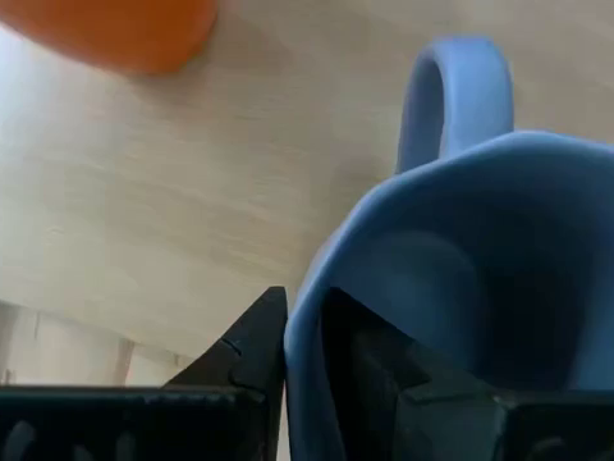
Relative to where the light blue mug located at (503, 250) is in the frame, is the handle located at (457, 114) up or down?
up
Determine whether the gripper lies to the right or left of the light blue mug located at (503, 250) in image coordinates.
left
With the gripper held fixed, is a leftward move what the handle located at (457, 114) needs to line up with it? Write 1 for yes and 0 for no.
1
